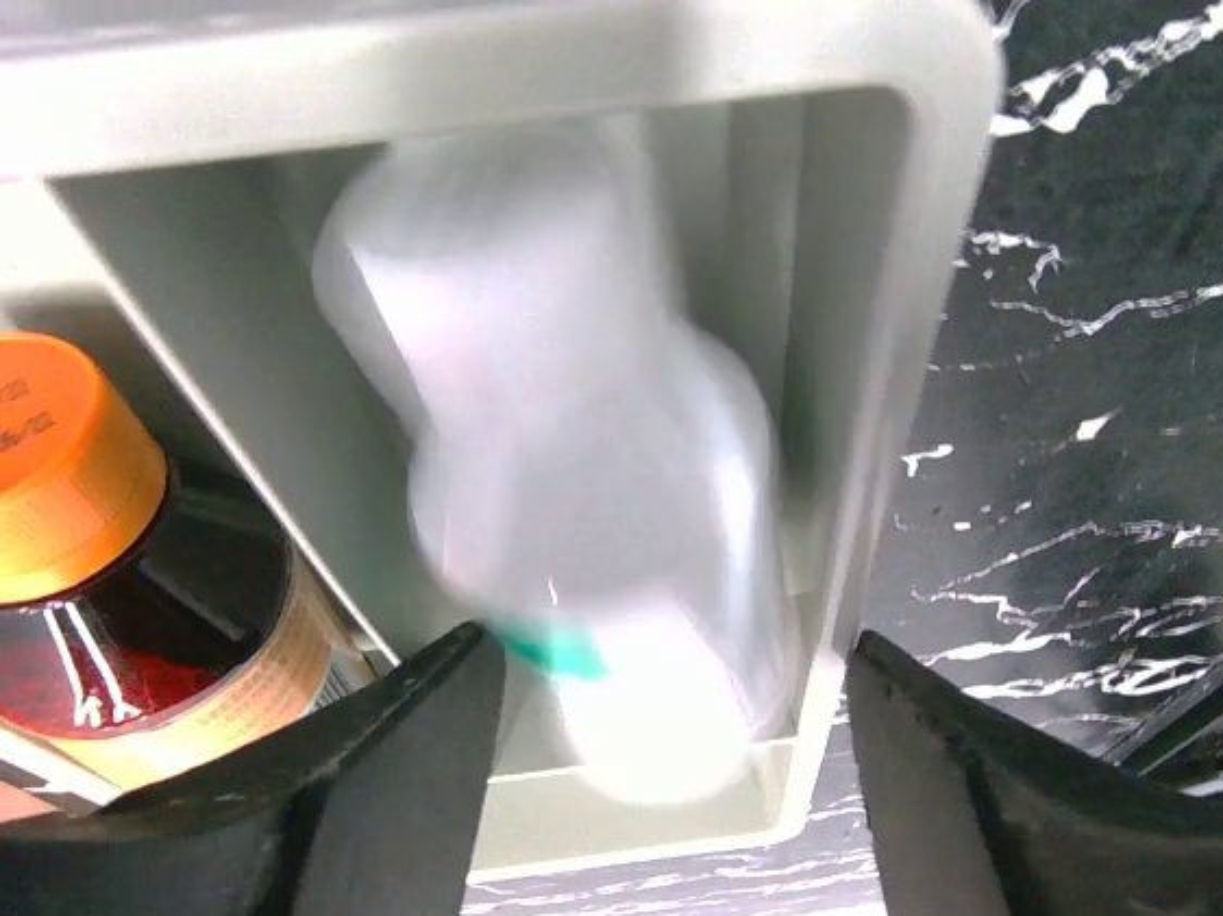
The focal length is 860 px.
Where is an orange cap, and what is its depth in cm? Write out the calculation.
Location: (83, 473)
Edges: (83, 355), (83, 579)
Span in the image = 579 − 355 = 224 px
Actual span ≈ 2.6 cm
Distance from the camera = focal length × actual span ÷ span in the image = 860 × 2.6 ÷ 224 = 10.0 cm
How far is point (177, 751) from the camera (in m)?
0.118
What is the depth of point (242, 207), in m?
0.092
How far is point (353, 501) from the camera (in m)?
0.121
